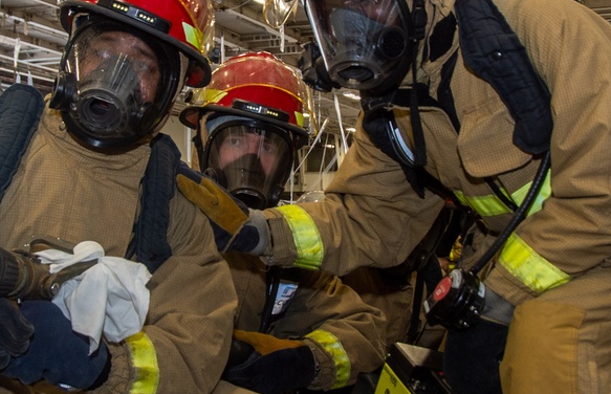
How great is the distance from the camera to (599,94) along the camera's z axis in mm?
1768

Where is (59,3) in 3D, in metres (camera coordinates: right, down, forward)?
(-0.61, -0.48, 2.26)

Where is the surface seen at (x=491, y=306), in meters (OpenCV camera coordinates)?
(0.37, 0.22, 1.88)

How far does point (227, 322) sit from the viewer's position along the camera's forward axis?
6.75 feet

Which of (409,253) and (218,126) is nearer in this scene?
(409,253)

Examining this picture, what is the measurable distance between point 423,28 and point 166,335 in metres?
0.88

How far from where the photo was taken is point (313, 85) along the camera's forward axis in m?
2.26

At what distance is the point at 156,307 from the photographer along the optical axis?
2.05 m

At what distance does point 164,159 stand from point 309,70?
41 cm

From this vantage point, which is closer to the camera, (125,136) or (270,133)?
(125,136)

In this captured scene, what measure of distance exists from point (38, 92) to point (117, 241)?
1.28 feet

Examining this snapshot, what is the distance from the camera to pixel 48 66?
17.9 metres

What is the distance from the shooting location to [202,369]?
1949 mm

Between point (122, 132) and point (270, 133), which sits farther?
point (270, 133)

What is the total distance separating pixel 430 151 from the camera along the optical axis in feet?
7.26

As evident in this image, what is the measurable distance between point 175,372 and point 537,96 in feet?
2.99

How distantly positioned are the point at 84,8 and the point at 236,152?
3.52ft

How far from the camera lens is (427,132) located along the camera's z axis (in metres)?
2.19

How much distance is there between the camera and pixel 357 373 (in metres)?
2.67

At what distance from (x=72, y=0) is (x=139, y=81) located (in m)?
0.24

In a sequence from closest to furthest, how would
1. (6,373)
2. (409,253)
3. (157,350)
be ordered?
(6,373)
(157,350)
(409,253)

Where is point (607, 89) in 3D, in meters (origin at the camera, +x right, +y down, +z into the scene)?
(0.56, -0.20, 1.76)

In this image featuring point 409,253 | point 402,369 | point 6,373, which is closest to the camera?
point 6,373
